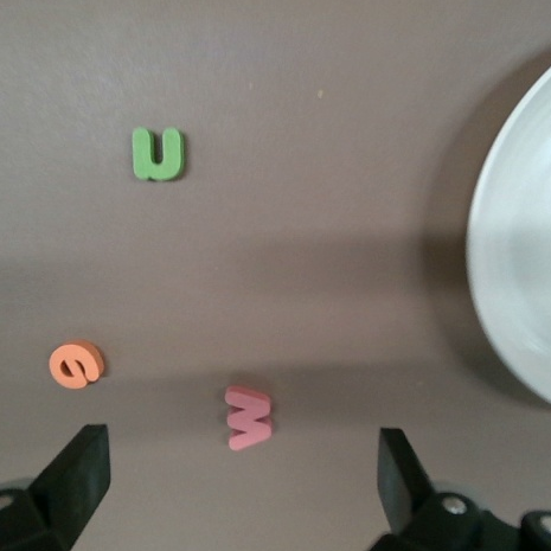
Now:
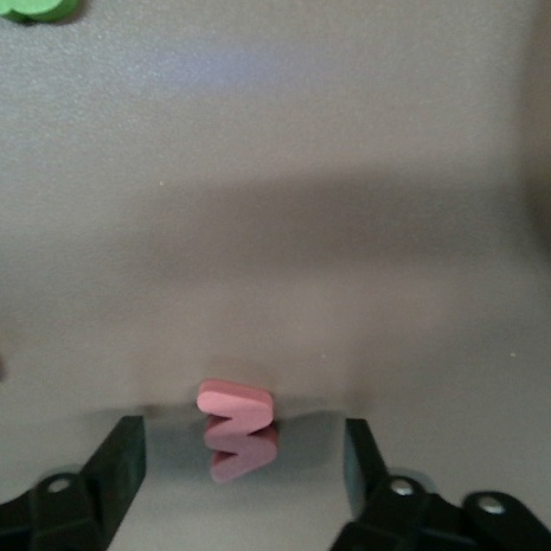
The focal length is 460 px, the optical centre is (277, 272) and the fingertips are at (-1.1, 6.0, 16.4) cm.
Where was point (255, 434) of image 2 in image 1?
[258, 420]
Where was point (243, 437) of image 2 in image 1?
[251, 422]
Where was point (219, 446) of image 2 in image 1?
[236, 426]
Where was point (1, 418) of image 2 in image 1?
[104, 399]
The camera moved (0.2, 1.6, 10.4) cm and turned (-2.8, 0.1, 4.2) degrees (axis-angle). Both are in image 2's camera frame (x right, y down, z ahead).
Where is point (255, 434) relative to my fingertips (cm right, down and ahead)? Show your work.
Match in image 1: (258, 420)
Lens distortion: small
Corrected for the turn = (258, 420) rotated by (2.8, -0.1, -4.2) degrees = (267, 397)
Shift in y = 397 − 434 = -37 px
Pixels from centre = 397 − 272 = 125 px
Depth = (focal length × move down − pixels from centre × move ahead) / shift = (460 × 1.6 − 125 × 10.4) / (-37) = (736 − 1300) / (-37) = -564 / (-37) = 15.2 cm
Right of the camera = (x − centre x) × depth / focal length = (255 − 277) × 15.2 / 460 = -0.7 cm
Down from the camera = (y − centre y) × depth / focal length = (434 − 272) × 15.2 / 460 = 5.4 cm
From the fingertips = (right, down, depth) − fingertips = (-0.7, 5.4, 15.2) − (-1.1, 6.0, 16.4) = (0.4, -0.6, -1.2) cm
Between the fingers? yes
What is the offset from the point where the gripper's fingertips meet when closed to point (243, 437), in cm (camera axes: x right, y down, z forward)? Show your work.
Match in image 1: (251, 422)
Lens distortion: small
Corrected for the turn = (251, 422) rotated by (2.8, -0.1, -4.2) degrees = (261, 399)
Shift in y = 399 − 437 = -38 px
Pixels from centre = 399 − 272 = 127 px
Depth = (focal length × move down − pixels from centre × move ahead) / shift = (460 × 1.6 − 127 × 10.4) / (-38) = (736 − 1320.8) / (-38) = -584.8 / (-38) = 15.4 cm
Right of the camera = (x − centre x) × depth / focal length = (243 − 277) × 15.4 / 460 = -1.1 cm
Down from the camera = (y − centre y) × depth / focal length = (437 − 272) × 15.4 / 460 = 5.5 cm
From the fingertips = (right, down, depth) − fingertips = (-1.1, 5.5, 15.4) − (-1.1, 6.0, 16.4) = (0.0, -0.5, -1.0) cm
Between the fingers? yes
